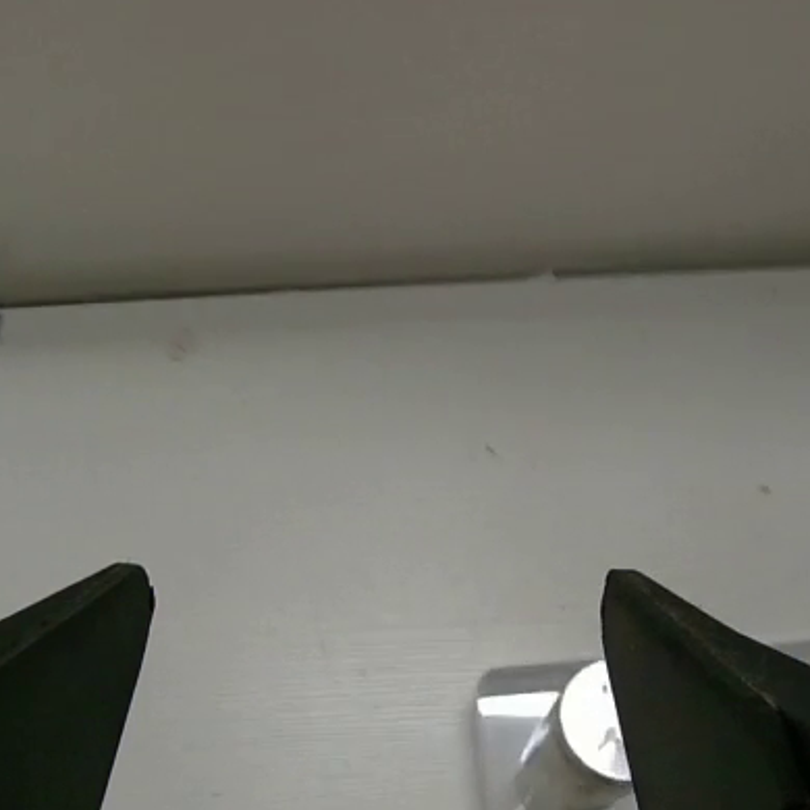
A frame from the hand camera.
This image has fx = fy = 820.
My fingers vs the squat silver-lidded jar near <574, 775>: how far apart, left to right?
Right 88 millimeters.
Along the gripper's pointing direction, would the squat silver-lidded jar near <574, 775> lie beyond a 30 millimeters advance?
Yep.
